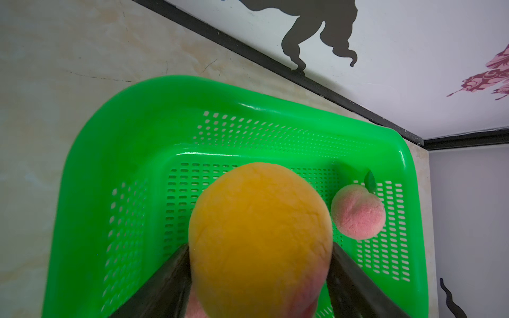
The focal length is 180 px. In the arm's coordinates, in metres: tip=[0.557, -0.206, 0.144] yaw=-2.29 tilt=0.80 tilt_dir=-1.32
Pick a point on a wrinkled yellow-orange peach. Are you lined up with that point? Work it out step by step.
Wrinkled yellow-orange peach: pixel (260, 223)
Going straight down, the gripper lands at: (256, 253)
Error right in the image: about -0.011 m (measured parallel to the ground, though from here the point appears right of the landing spot)
Error up in the image: about 0.018 m
Image right, in the arm's axes = (cos(yaw), sin(yaw)) = (cos(-2.29), sin(-2.29)) = (-0.659, -0.752)
Image up, in the arm's axes = (-sin(yaw), cos(yaw)) = (0.752, -0.659)
Move = error right * image right + error up * image up = -0.011 * (-0.659, -0.752) + 0.018 * (0.752, -0.659) = (0.021, -0.004) m
Target = tip + move = (0.557, -0.206) + (0.021, -0.004) = (0.578, -0.210) m
Distance to move = sqrt(0.021^2 + (-0.004)^2) = 0.021 m
Lined up (within 0.02 m)? 0.021 >= 0.02, so no
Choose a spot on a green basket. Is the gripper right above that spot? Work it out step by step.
Green basket: pixel (177, 129)
Going straight down, the gripper lands at: (256, 253)
Error right in the image: about -0.037 m
Error up in the image: about 0.077 m
Image right, in the arm's axes = (cos(yaw), sin(yaw)) = (cos(-2.29), sin(-2.29)) = (-0.659, -0.752)
Image up, in the arm's axes = (-sin(yaw), cos(yaw)) = (0.752, -0.659)
Move = error right * image right + error up * image up = -0.037 * (-0.659, -0.752) + 0.077 * (0.752, -0.659) = (0.082, -0.023) m
Target = tip + move = (0.557, -0.206) + (0.082, -0.023) = (0.639, -0.229) m
Distance to move = sqrt(0.082^2 + (-0.023)^2) = 0.085 m
Lined up (within 0.02 m)? 0.085 >= 0.02, so no
